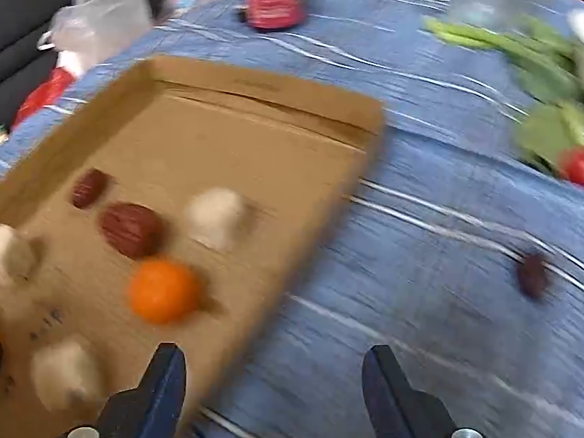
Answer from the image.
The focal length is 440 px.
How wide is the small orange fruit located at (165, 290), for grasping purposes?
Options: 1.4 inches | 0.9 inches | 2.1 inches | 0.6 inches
1.4 inches
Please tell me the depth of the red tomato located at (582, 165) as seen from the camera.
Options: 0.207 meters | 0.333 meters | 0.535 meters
0.207 meters
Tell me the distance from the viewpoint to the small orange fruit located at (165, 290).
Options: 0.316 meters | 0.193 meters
0.193 meters
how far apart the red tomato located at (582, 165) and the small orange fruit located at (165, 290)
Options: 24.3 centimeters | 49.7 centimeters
24.3 centimeters
